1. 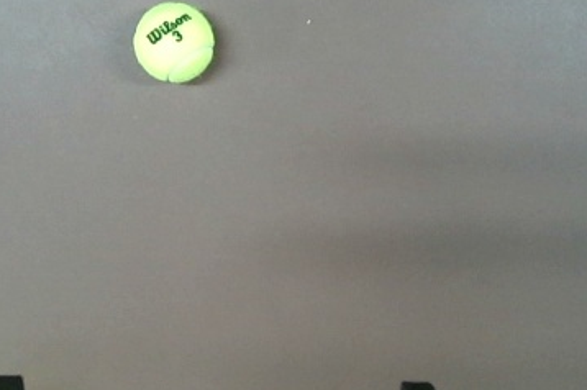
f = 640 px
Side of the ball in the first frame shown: left.
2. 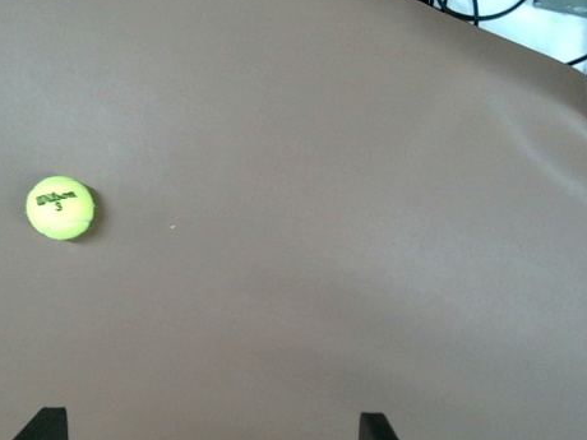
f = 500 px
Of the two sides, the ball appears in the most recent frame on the left.
